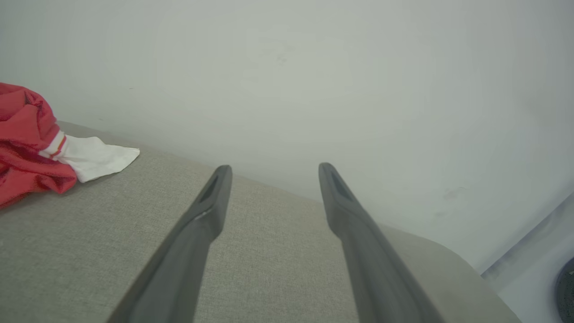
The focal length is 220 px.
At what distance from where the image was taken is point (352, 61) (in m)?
0.548

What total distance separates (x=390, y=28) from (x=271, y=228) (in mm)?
537

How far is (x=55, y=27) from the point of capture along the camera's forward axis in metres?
0.451

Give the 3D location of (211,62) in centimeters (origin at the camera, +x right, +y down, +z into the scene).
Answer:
(-17.6, -21.9, 51.7)

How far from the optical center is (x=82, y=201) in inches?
10.04

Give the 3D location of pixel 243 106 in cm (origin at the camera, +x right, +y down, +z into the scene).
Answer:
(-10.9, -12.4, 56.6)

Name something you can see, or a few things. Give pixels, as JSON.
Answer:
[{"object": "garment", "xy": [26, 143]}]

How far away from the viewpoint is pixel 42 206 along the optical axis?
228mm

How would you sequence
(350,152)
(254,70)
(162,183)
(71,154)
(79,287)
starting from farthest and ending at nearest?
(350,152), (254,70), (162,183), (71,154), (79,287)

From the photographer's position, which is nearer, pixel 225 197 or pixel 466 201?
pixel 225 197

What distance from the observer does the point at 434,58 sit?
564mm

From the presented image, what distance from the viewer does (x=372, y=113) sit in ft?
1.995

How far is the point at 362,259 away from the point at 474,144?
0.854m

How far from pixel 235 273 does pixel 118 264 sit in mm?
121

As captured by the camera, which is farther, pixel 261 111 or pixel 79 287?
pixel 261 111

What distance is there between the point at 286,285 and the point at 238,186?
0.206 metres

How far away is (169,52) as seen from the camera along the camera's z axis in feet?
1.636

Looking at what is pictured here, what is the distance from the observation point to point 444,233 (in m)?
0.838
